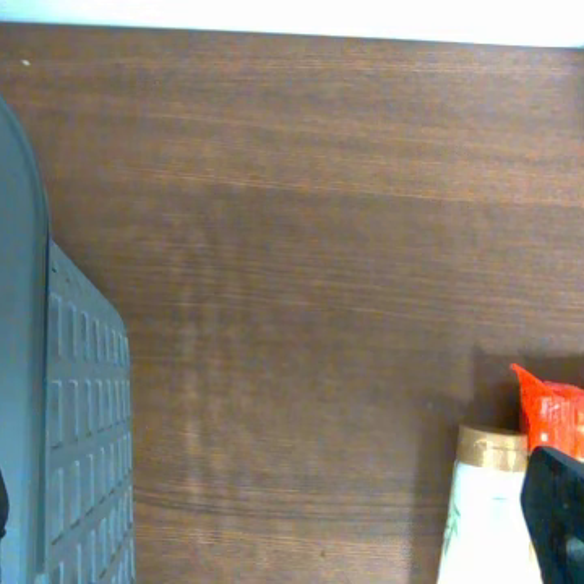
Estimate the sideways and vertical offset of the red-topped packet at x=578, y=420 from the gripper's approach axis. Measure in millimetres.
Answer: Right by 222 millimetres, down by 173 millimetres.
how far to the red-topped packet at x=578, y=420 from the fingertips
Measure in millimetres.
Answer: Approximately 360 millimetres.
